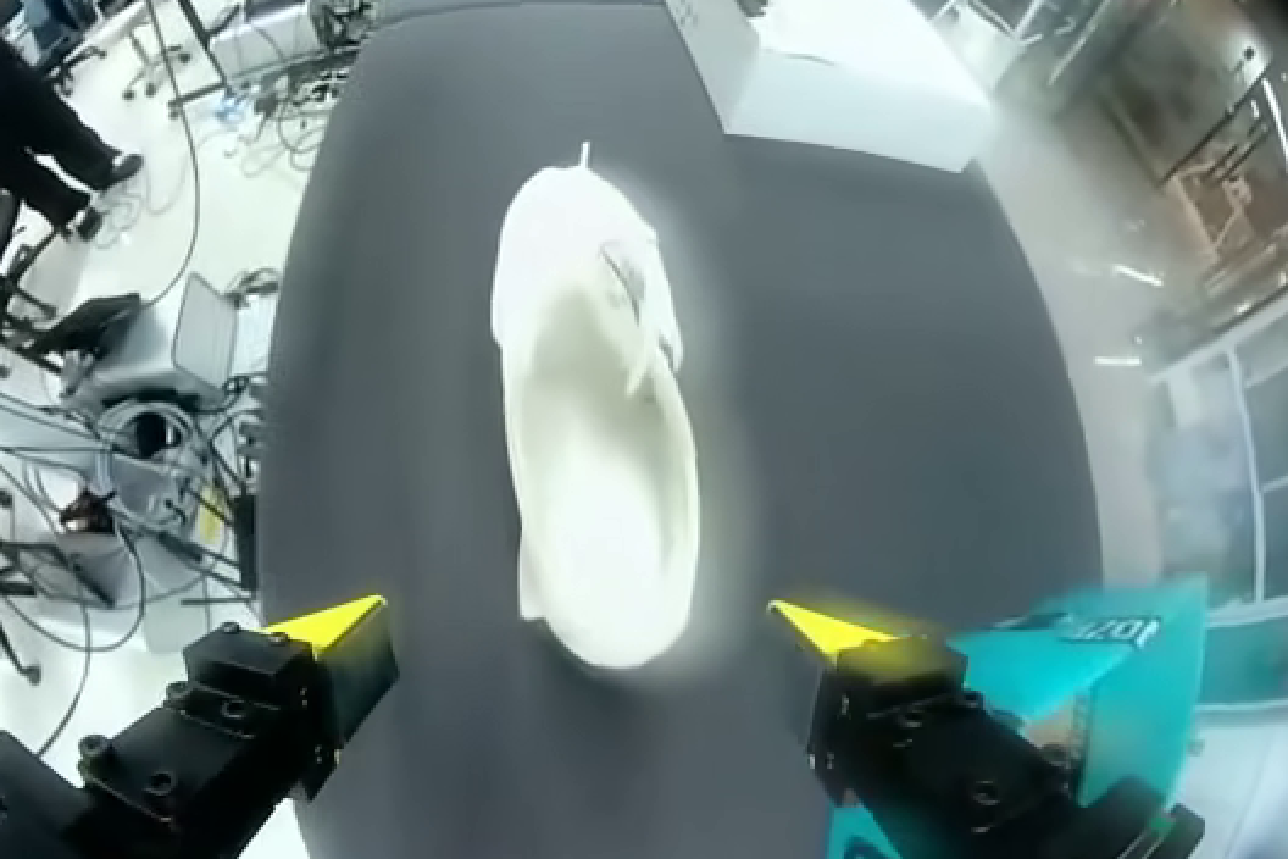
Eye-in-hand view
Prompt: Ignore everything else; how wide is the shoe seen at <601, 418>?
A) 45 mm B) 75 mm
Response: B

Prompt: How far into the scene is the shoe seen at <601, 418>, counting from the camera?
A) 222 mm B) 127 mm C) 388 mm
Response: A

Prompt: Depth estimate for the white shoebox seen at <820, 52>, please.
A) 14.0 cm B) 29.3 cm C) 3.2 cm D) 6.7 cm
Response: B

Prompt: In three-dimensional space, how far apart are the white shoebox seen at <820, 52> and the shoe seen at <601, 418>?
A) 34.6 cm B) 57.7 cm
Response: A

